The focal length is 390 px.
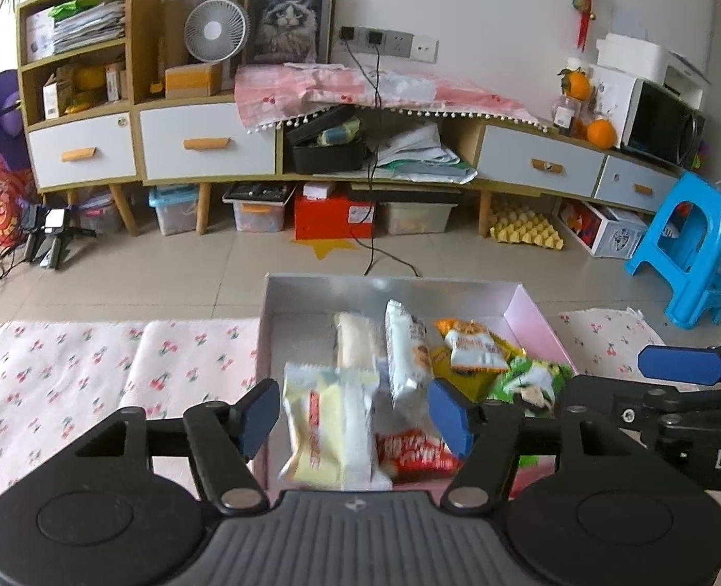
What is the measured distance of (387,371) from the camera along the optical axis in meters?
0.264

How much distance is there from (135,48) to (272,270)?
0.710 meters

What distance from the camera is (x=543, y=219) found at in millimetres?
1309

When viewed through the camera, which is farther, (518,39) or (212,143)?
(518,39)

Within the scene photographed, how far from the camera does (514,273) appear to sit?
1.079 meters

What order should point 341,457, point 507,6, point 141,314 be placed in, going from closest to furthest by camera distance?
1. point 341,457
2. point 141,314
3. point 507,6

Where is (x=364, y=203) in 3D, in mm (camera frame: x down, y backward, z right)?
(-251, -1058, 12)

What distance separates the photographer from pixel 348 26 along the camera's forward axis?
966 mm

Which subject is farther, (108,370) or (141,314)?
(141,314)

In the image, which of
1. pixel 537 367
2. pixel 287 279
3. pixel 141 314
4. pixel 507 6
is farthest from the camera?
pixel 507 6

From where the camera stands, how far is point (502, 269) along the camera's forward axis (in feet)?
3.575

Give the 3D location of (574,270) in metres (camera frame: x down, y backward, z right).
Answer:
(-0.075, -1.140, 0.714)

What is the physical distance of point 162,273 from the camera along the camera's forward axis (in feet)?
3.014

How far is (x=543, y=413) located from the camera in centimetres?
23.8

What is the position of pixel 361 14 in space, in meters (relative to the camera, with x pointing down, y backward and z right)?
(-0.848, -0.949, 0.006)

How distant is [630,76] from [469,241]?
815 millimetres

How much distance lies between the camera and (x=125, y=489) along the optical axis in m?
0.054

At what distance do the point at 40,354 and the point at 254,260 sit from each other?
2.433ft

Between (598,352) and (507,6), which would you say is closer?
(598,352)

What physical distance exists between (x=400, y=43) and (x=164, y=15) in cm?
71.4

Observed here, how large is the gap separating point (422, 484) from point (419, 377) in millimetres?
71

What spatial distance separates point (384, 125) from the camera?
40.60 inches

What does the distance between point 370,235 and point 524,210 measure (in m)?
0.637
